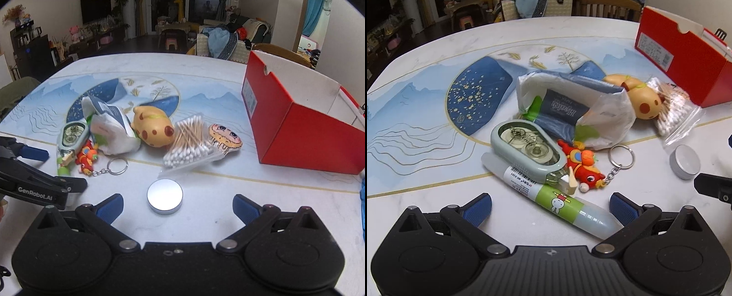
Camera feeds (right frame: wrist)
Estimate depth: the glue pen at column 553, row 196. 14.0 centimetres
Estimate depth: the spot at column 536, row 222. 14.6 centimetres
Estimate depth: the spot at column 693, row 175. 15.5 centimetres
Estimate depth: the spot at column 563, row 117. 17.9 centimetres
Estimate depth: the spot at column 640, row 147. 18.9 centimetres
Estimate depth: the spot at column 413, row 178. 16.4 centimetres
